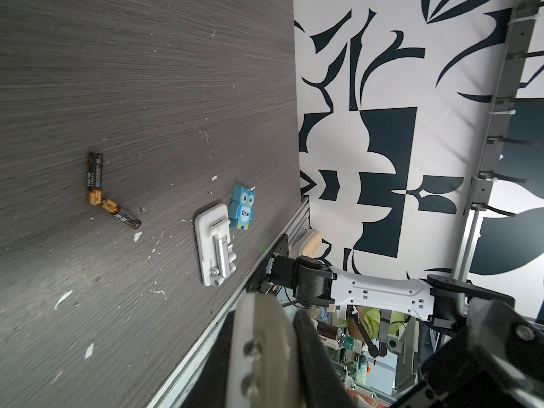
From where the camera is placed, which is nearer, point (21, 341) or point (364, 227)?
point (21, 341)

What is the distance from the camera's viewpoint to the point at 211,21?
0.308 meters

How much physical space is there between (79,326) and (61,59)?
21.4 centimetres

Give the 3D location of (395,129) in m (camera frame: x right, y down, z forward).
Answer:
(0.325, -0.185, 0.604)

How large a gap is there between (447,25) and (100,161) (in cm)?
68.6

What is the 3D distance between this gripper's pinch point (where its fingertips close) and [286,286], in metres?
0.441

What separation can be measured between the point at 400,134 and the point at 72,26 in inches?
25.95

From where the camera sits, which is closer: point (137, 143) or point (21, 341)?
point (21, 341)

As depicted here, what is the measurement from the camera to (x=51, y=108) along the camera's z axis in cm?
17.0

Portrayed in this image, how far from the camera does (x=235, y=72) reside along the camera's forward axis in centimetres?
36.8

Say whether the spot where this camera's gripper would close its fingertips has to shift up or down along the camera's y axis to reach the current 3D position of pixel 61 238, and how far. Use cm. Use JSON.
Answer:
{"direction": "up", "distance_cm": 2.1}

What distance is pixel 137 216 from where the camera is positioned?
0.801 ft

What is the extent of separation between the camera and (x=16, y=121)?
0.506 ft

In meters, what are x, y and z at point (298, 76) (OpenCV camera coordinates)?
(0.077, -0.350, 0.657)

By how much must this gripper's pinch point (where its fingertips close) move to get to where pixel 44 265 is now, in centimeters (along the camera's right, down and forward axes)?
(-17.8, -0.1, 8.3)

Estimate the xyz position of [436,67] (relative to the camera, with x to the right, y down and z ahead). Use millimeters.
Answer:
(376, -294, 523)

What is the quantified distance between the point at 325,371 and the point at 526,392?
8.7 cm

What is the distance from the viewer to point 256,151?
0.458 meters

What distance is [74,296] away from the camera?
200 mm

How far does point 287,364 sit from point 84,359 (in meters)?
0.250

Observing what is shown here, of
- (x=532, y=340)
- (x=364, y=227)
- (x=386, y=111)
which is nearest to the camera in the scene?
(x=532, y=340)

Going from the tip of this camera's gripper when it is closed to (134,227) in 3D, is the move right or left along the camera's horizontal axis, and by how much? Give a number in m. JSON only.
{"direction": "left", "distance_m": 0.140}

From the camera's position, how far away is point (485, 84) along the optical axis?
500 millimetres

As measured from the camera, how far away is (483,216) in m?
0.589

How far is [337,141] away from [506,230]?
45.9cm

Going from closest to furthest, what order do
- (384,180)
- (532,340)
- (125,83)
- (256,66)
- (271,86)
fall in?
(532,340) → (125,83) → (256,66) → (271,86) → (384,180)

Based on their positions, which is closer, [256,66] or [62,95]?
[62,95]
